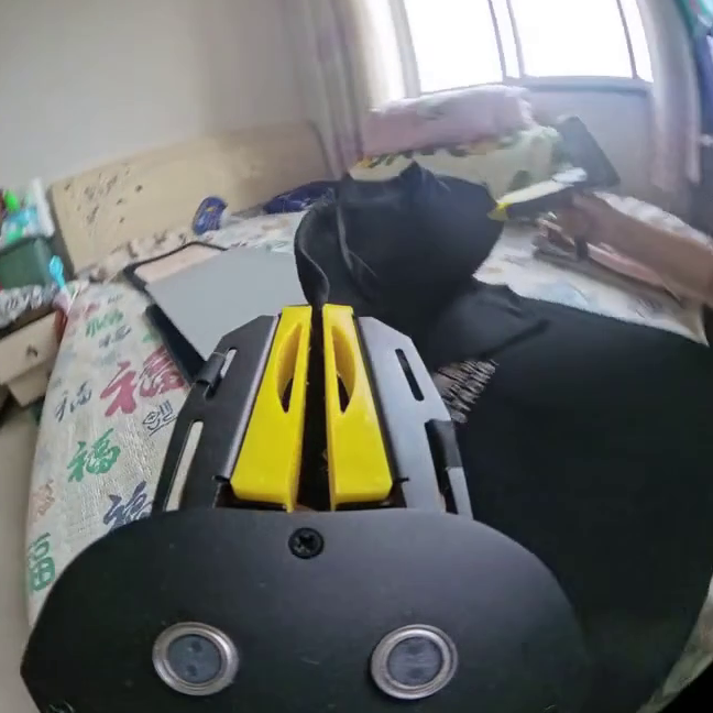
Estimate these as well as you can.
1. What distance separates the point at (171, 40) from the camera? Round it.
About 5 feet
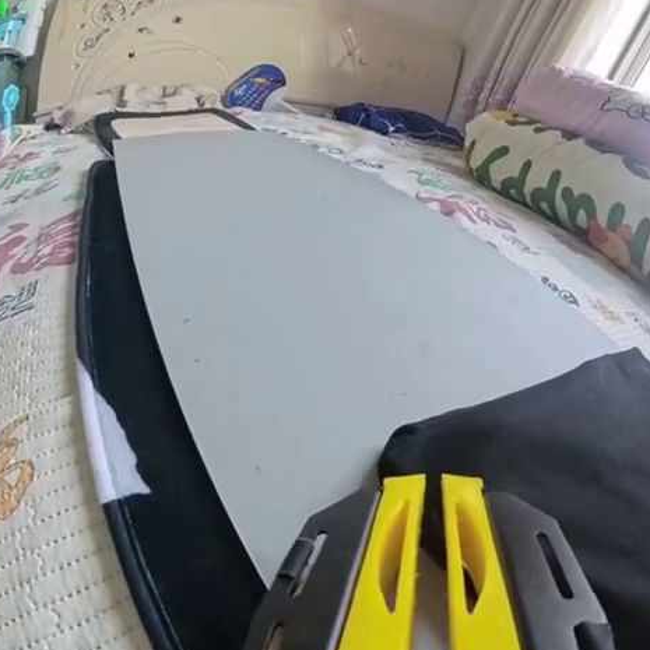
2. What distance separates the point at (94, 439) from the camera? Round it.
About 1 foot
